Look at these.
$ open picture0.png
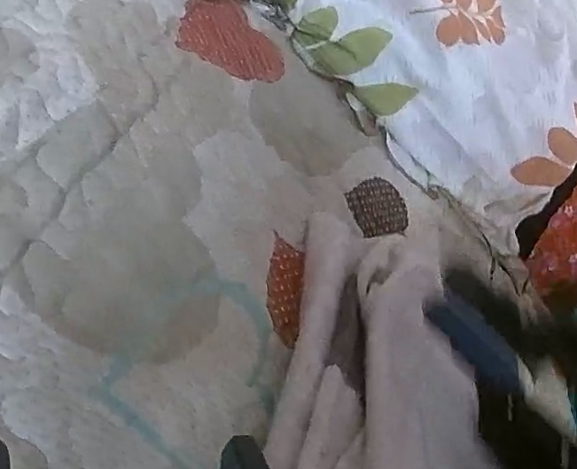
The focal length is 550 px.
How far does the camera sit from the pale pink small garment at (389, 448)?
20.5 centimeters
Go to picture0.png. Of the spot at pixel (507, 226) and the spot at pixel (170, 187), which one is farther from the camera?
the spot at pixel (507, 226)
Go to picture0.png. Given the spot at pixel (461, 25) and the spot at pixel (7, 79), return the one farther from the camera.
the spot at pixel (461, 25)
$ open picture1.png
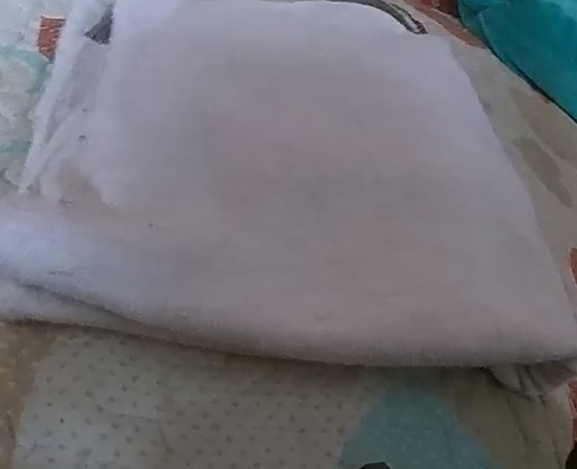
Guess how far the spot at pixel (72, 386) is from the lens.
13.8 centimeters
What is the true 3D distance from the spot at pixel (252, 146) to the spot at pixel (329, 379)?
8.2 centimeters
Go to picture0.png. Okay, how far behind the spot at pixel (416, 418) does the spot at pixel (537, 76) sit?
19.2 centimeters
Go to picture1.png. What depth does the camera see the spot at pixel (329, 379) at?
17.5 centimeters
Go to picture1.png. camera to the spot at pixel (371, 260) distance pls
17.5 centimeters
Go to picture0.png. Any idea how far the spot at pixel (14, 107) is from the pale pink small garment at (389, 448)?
19.8 centimeters
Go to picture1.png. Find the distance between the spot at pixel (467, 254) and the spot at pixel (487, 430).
6.4 centimeters
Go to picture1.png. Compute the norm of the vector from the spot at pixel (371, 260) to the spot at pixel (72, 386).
10.0 centimeters
